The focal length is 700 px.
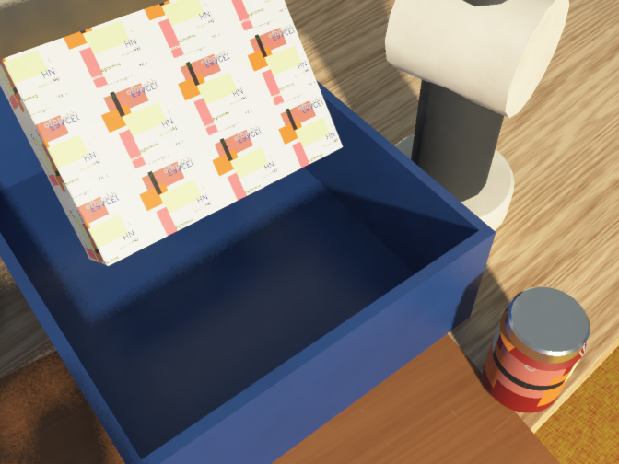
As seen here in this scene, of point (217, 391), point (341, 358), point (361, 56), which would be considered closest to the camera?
point (341, 358)

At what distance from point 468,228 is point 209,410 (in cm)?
24.8

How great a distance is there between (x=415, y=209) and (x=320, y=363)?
17.3cm

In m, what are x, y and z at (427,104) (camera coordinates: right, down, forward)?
(0.098, -0.106, 0.582)

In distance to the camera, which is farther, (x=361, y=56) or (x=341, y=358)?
(x=361, y=56)

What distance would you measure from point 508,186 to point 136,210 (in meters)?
0.350

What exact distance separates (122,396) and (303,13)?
54.3cm

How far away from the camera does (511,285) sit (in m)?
0.634

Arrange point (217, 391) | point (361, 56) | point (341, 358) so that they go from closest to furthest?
point (341, 358), point (217, 391), point (361, 56)

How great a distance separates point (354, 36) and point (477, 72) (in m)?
0.381

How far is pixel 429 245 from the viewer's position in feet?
1.942

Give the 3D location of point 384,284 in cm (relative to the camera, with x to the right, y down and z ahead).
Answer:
(6.8, 4.7, 63.3)

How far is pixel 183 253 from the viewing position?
0.659 m

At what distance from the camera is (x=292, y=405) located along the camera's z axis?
0.489 m

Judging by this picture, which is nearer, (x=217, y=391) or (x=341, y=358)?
(x=341, y=358)

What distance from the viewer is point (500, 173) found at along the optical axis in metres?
0.672

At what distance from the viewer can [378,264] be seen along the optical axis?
25.46 inches

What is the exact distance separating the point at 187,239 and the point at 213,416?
0.863 feet

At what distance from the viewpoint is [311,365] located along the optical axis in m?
0.465

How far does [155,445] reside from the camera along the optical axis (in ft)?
1.788

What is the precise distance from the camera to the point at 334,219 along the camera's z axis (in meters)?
0.681

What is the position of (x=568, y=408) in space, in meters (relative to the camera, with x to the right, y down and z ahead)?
(0.486, 0.331, 1.316)
